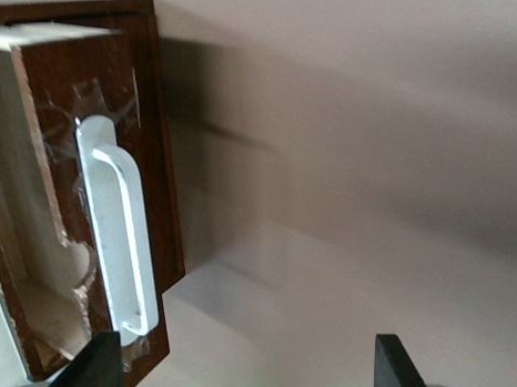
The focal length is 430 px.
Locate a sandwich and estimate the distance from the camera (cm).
I can't tell, because I don't see any sandwich.
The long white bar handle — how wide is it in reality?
4.3 cm
